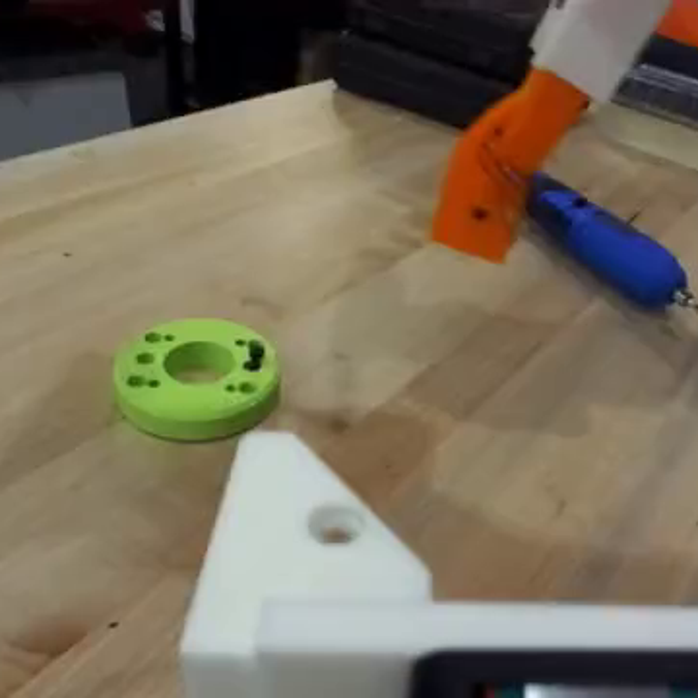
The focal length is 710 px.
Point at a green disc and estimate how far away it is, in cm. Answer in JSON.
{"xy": [196, 371], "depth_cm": 40.8}
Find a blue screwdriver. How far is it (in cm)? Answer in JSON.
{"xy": [598, 239], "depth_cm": 56.1}
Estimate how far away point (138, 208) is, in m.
0.56
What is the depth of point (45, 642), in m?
0.28
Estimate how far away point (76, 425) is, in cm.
36.9
